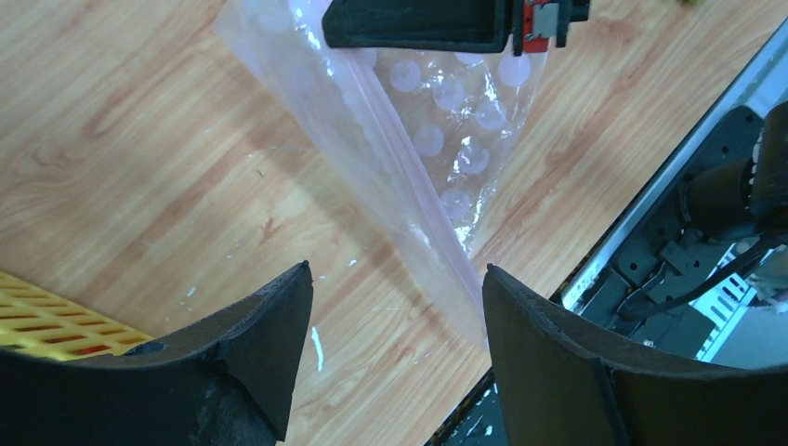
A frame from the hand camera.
<question>The bag seen at (412, 115) within 350 mm of the fingers' ends? Return a boolean.</question>
<answer>True</answer>
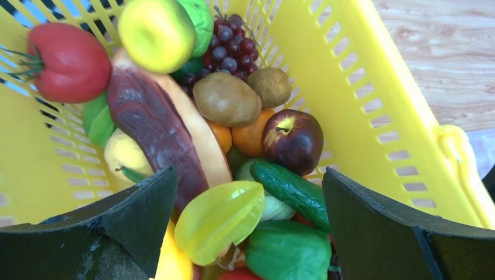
<question>The tomato seen at (71, 67) within 500 mm of the fingers' ends? Return a boolean.</question>
<answer>True</answer>
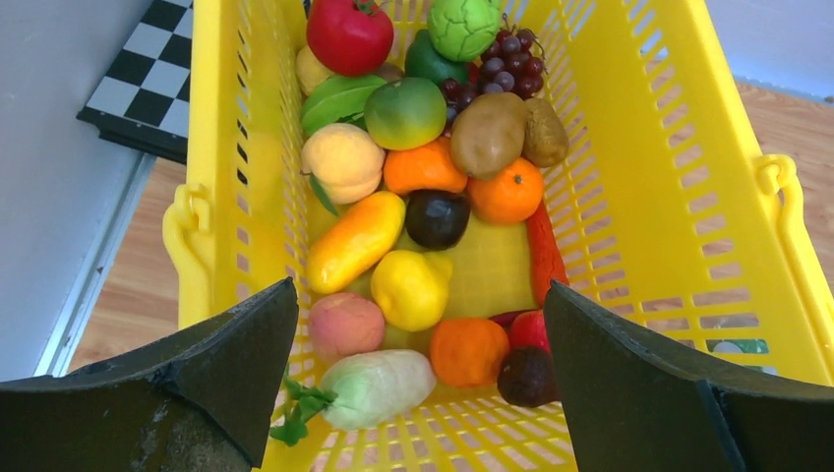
<question>The yellow basket seen at (676, 206) within 140 mm of the fingers' ends? Return a boolean.</question>
<answer>False</answer>
